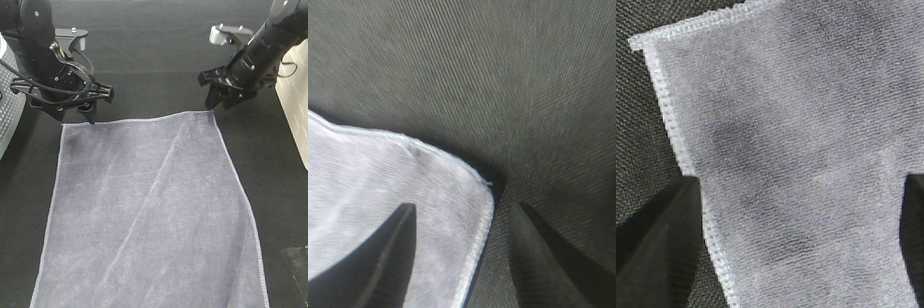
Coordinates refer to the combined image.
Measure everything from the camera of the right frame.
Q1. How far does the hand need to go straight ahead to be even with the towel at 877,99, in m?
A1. About 0.081 m

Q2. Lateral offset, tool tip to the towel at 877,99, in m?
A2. 0.035 m to the right

